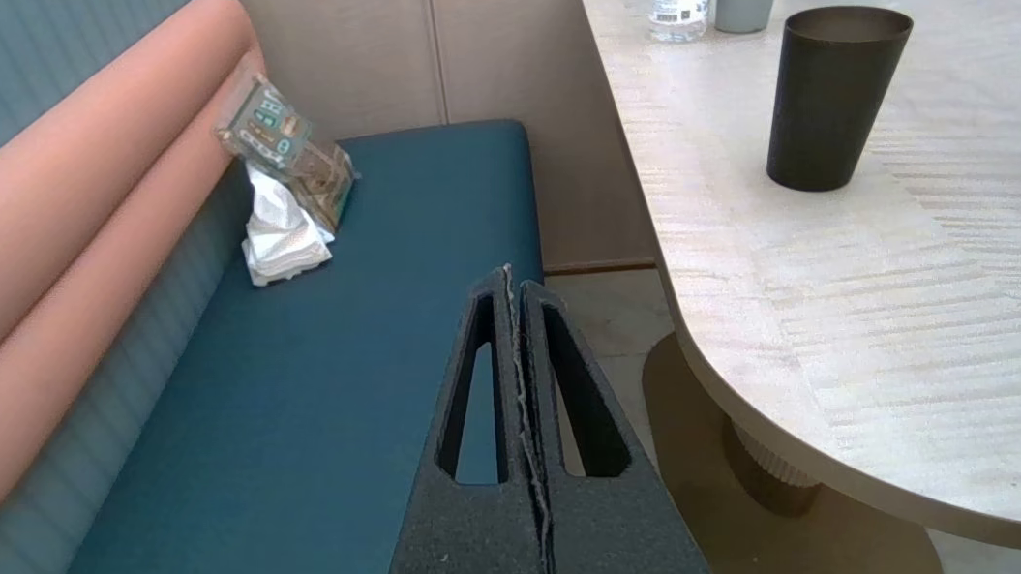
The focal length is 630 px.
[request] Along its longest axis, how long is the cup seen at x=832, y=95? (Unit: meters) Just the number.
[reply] 0.133
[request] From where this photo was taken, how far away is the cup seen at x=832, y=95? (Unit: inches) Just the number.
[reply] 17.2
